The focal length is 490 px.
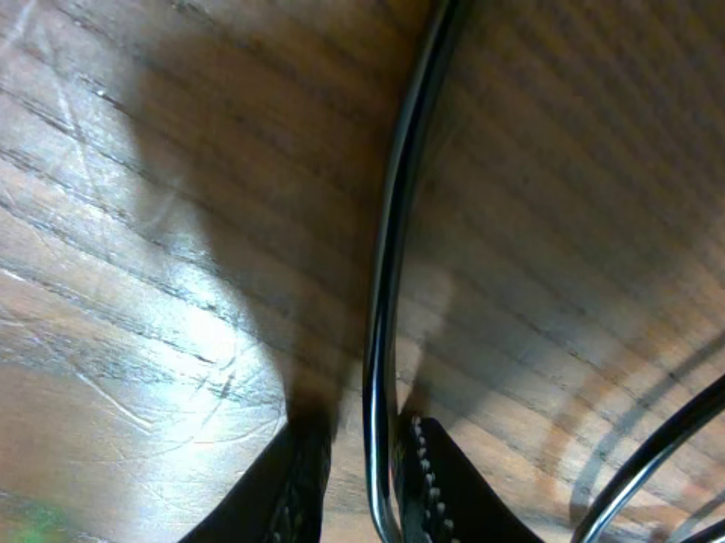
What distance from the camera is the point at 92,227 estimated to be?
0.07 meters

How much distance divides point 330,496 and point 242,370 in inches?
1.70

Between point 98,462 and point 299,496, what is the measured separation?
45mm

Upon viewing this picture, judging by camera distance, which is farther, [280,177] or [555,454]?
[555,454]

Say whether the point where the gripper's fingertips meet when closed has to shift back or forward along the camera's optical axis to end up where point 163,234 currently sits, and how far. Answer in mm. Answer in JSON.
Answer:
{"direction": "back", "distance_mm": 26}

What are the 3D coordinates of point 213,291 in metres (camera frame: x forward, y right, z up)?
(0.075, -0.023, -0.003)

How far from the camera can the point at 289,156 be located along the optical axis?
2.50 inches

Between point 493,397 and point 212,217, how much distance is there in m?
0.06

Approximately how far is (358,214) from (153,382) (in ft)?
0.16

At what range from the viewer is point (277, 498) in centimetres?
6.4

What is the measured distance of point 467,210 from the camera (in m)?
0.07

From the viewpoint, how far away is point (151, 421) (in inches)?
3.56

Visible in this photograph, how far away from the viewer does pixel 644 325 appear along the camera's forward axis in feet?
0.28

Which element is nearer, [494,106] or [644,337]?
[494,106]

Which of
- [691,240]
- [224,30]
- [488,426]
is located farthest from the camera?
[488,426]

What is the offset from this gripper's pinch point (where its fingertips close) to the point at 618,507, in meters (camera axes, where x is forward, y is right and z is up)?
(0.022, 0.063, -0.023)

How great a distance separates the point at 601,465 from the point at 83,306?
0.11 m

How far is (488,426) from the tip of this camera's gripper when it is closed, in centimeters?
2.7

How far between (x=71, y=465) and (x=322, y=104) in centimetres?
8.7

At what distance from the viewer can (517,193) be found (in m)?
0.07

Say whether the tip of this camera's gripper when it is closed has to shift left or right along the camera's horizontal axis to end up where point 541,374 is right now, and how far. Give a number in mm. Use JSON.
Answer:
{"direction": "right", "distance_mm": 34}

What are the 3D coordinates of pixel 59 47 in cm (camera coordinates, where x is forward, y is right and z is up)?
(5.5, -3.4, 2.5)

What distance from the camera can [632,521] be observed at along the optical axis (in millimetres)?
124

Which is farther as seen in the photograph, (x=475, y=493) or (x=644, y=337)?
(x=644, y=337)

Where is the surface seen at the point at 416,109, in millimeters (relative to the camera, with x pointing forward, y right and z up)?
(60, 7, 20)

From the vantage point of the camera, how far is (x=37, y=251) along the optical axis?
6.9cm

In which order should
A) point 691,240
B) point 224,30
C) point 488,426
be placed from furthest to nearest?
point 488,426, point 691,240, point 224,30
